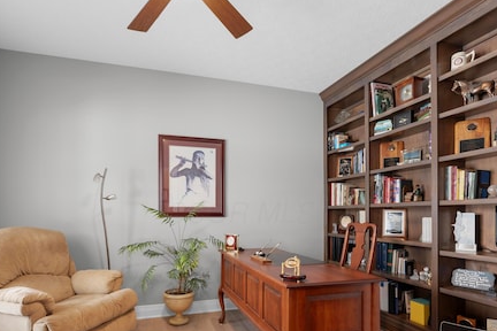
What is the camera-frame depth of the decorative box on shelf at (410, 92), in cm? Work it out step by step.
Edge pixels: (394, 93), (423, 80)
Physical size across the view: about 30.4 cm
Size in pixels = sqrt((423 - 394)^2 + (93 - 80)^2) = 32 px
Focal length: about 310 px
Distance = focal length * physical size / size in pixels = 310 * 30.4 / 32 = 294.5 cm
